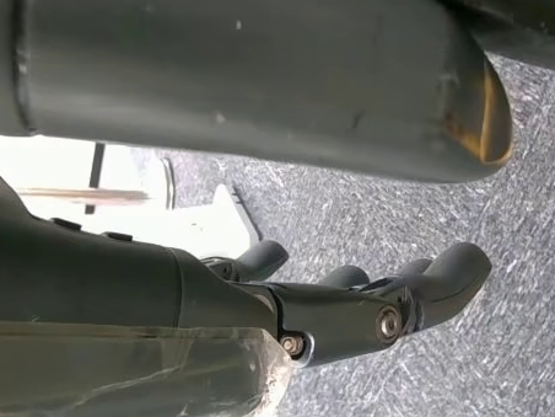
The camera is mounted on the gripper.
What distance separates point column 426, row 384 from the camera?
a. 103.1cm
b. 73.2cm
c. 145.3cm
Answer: b.
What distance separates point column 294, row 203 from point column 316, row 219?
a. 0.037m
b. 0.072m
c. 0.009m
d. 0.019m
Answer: b.
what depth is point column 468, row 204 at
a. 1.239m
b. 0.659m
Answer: b.
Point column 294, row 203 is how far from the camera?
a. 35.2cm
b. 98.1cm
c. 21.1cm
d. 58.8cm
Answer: b.
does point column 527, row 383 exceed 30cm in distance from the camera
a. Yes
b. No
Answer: a.
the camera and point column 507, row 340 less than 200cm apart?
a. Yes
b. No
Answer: a.
